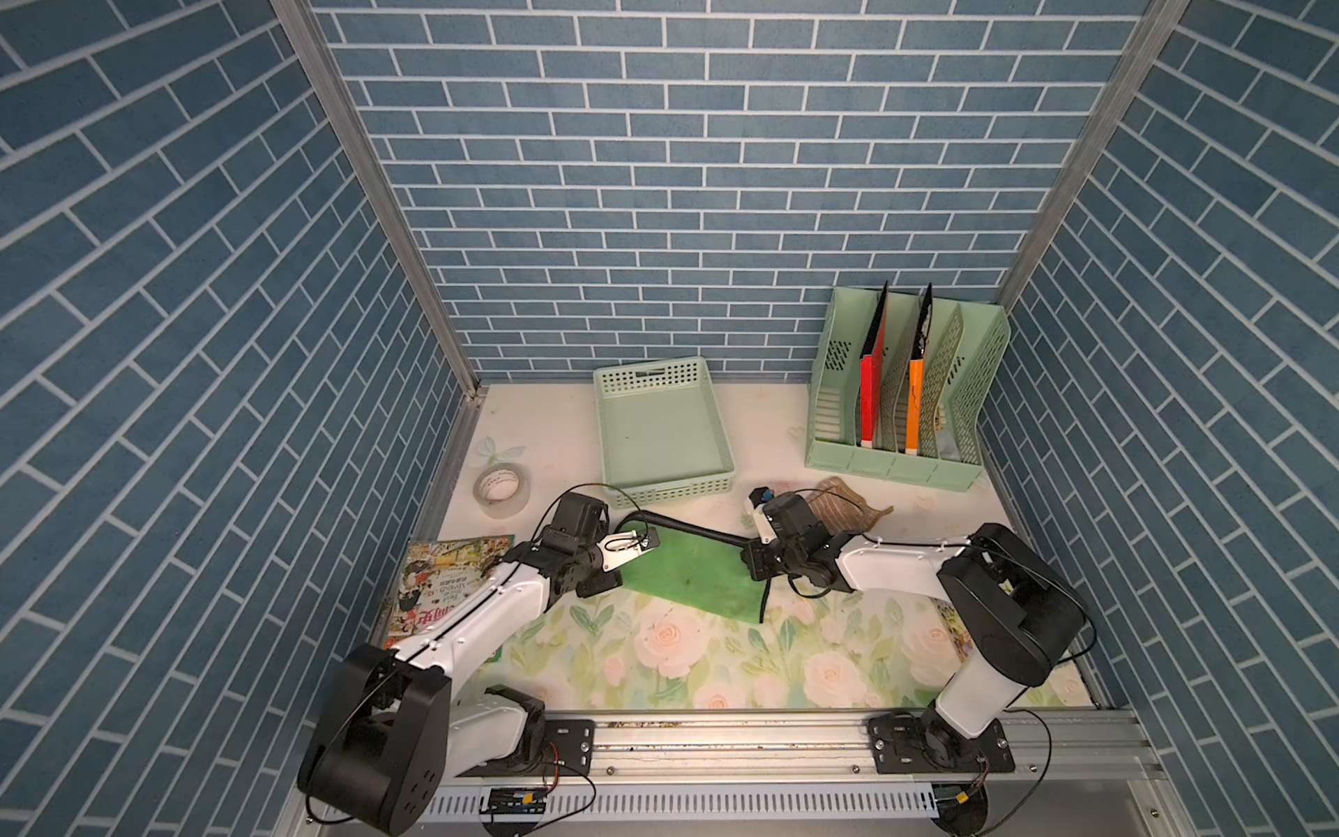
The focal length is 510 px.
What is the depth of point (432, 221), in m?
0.954
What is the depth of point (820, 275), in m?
1.046
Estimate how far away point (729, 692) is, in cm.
80.3
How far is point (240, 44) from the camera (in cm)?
63.3
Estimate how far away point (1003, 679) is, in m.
0.498
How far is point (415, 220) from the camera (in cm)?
95.5
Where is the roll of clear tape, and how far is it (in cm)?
(503, 491), 103.0 cm
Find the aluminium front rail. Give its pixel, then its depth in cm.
(809, 775), 73.5 cm
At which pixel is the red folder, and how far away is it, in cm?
(870, 367), 88.0 cm
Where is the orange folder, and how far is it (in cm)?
(918, 361), 84.9 cm
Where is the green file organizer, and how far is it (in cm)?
(910, 378), 86.4 cm
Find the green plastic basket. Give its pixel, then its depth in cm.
(662, 438), 112.7 cm
